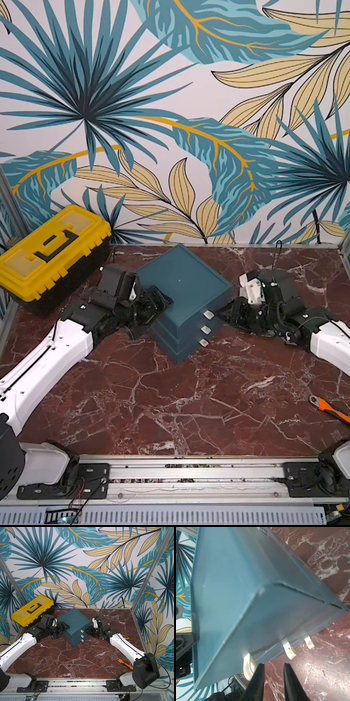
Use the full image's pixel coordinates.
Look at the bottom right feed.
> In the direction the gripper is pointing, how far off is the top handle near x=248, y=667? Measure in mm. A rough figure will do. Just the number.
6
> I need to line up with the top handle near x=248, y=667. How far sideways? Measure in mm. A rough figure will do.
27 to the left
